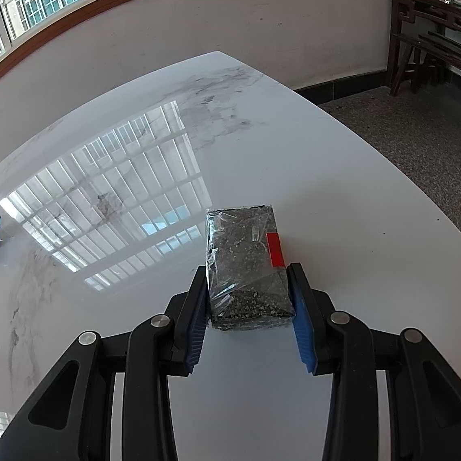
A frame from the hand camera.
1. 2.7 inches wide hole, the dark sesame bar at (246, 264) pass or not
yes
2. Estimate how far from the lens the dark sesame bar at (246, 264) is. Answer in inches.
About 4.3 inches from the camera.
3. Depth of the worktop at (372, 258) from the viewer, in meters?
I'd estimate 0.127 meters.
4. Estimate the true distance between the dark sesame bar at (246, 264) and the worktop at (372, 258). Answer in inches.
About 2.9 inches apart.
